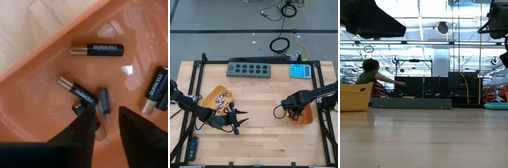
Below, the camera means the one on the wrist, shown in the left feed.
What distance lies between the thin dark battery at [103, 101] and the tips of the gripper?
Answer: About 3.4 centimeters.
